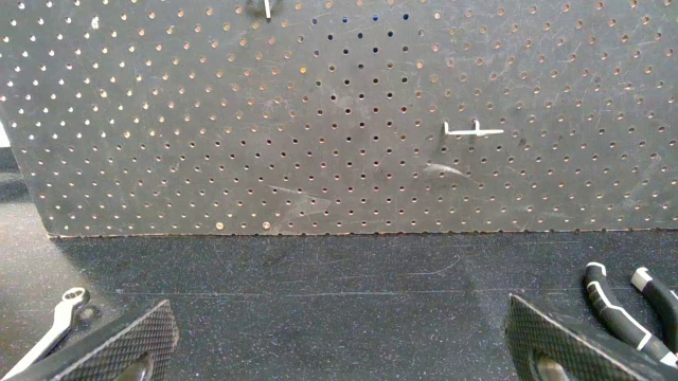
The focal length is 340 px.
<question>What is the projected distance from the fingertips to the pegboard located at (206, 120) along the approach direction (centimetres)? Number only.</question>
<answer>24.9</answer>
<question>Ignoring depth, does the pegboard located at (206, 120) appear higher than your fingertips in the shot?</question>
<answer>yes</answer>
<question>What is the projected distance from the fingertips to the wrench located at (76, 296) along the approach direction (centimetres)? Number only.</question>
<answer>14.8</answer>
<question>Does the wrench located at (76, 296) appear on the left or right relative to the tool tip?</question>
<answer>left</answer>
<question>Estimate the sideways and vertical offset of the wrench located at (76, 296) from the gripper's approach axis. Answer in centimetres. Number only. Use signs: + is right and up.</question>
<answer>-24.3, -15.0</answer>
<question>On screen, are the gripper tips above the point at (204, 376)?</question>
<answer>yes</answer>
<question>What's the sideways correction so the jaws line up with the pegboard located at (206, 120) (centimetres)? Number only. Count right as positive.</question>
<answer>-13.9</answer>
